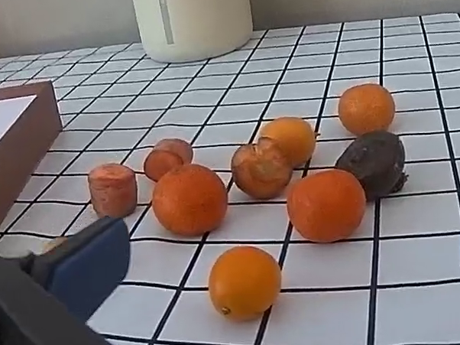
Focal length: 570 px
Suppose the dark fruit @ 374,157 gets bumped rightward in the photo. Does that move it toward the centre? no
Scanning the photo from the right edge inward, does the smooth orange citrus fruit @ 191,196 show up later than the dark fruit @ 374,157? yes
